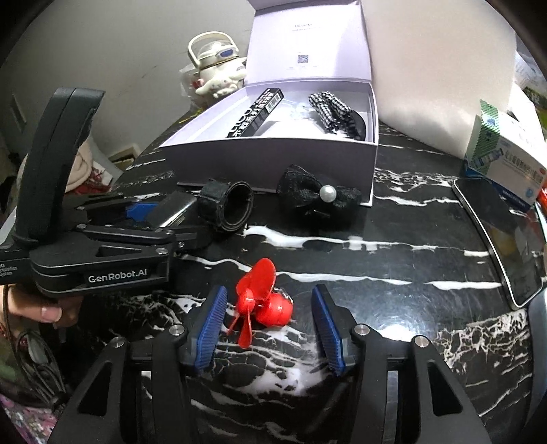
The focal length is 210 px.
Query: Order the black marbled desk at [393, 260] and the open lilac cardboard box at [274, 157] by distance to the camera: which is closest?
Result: the black marbled desk
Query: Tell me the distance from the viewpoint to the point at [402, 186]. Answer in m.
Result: roughly 0.170m
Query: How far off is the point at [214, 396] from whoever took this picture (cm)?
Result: roughly 9.8cm
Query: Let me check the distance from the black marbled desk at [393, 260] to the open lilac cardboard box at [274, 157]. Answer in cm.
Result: roughly 12.2cm
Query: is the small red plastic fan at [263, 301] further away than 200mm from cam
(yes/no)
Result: no
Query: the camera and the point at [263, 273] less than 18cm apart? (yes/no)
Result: yes
